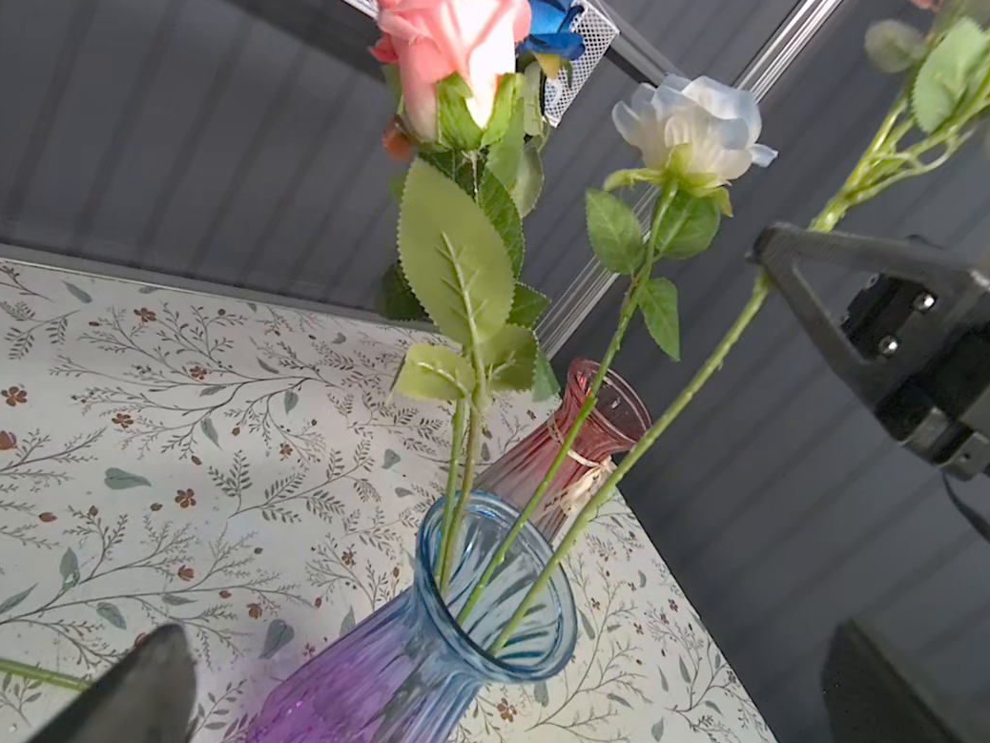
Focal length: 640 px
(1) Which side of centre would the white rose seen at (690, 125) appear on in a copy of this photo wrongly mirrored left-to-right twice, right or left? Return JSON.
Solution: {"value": "right"}
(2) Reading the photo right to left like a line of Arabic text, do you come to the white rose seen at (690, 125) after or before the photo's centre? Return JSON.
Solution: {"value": "before"}
